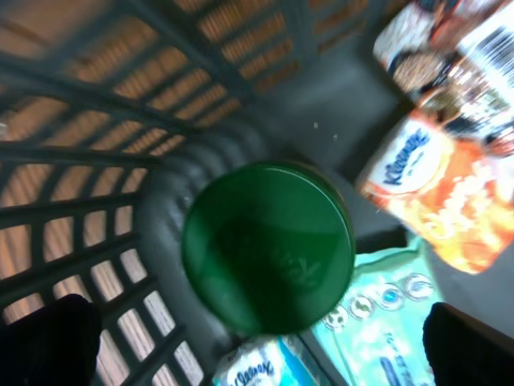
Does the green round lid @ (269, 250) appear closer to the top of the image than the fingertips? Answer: Yes.
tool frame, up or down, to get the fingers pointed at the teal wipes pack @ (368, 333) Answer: Shift down.
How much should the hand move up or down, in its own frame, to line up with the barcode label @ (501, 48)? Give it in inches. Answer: It's 2.5 inches up in the gripper's frame.
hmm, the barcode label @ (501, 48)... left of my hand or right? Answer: Right, as far as I can tell.
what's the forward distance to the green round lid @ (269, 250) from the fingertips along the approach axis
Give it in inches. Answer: 1.3 inches forward.
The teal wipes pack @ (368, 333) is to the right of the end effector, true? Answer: Yes
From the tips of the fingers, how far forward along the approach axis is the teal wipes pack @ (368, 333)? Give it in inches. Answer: It's 2.5 inches.
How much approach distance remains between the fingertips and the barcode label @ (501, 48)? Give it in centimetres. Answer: Around 8.0 centimetres forward.
